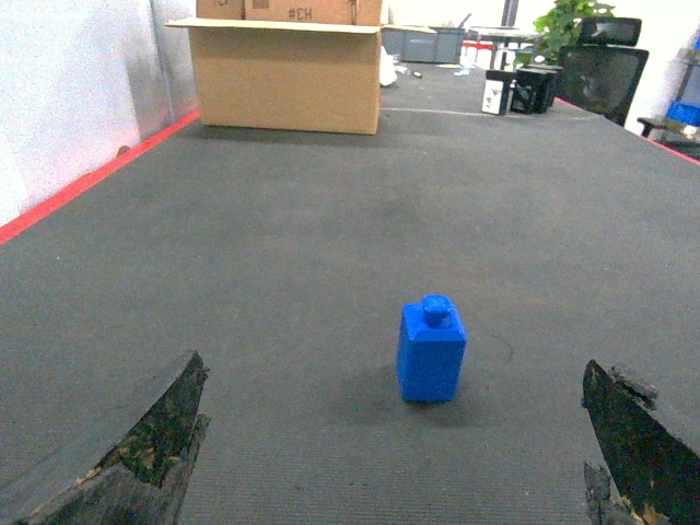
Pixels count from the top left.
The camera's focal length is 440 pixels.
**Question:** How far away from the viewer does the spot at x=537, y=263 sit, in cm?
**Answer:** 59.0

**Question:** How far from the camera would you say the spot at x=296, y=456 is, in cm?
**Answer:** 32.5

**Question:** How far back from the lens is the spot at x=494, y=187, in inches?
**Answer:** 33.1

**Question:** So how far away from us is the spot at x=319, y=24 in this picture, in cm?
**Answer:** 103.0

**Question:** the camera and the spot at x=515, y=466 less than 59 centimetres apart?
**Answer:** yes

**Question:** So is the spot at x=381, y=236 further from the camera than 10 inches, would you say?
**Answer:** yes

